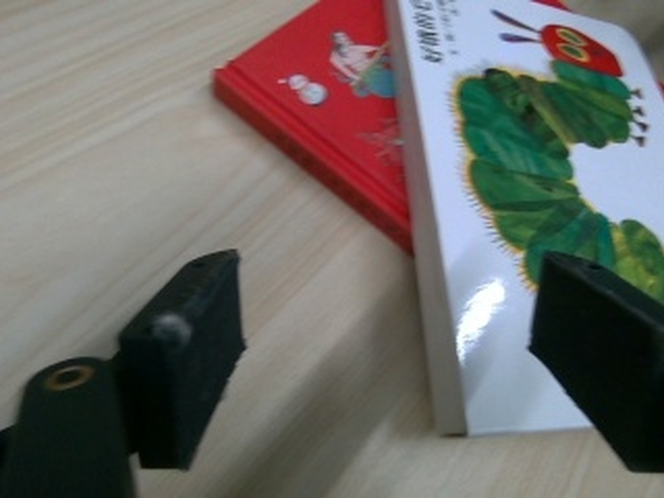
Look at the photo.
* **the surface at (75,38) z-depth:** 15.2cm
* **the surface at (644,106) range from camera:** 18.9cm
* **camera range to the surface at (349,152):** 15.2cm
